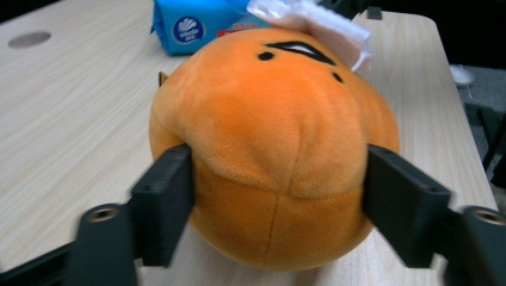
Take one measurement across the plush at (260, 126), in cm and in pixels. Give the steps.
True size: about 9.1 cm
Edge pixels: (203, 49), (352, 248)
Apparent size = sqrt((352 - 203)^2 + (248 - 49)^2) = 249 px
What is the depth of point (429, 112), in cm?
23.6
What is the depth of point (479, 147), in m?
1.062
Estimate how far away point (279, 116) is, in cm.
7.7
